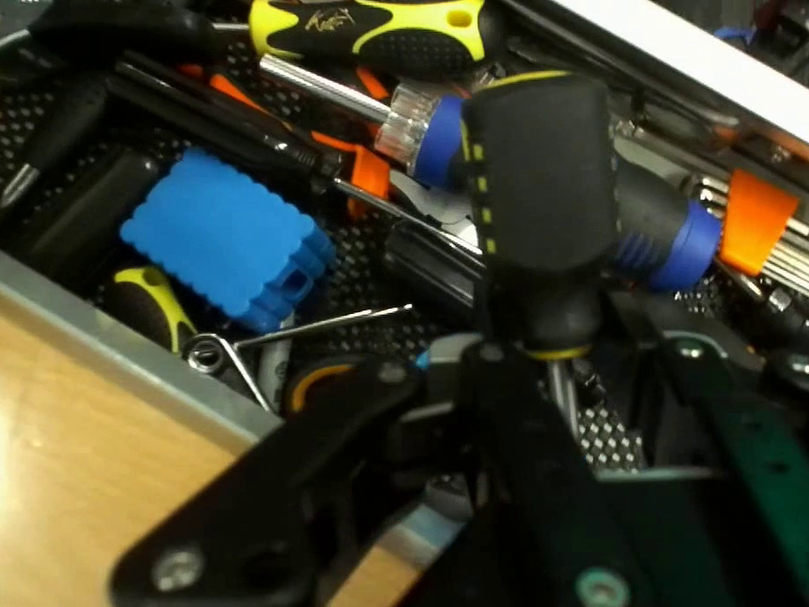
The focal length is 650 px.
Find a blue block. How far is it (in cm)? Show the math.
Pixel: (223, 238)
Edges: (155, 184), (307, 295)
Size in pixels = √((307 - 155)² + (295 - 184)²) = 188 px
Real size ≈ 8.4 cm
Depth = focal length × real size / size in pixels = 650 × 8.4 / 188 = 29.0 cm
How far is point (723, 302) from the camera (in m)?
0.332
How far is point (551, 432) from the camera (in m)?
0.095
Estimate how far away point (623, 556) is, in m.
0.071
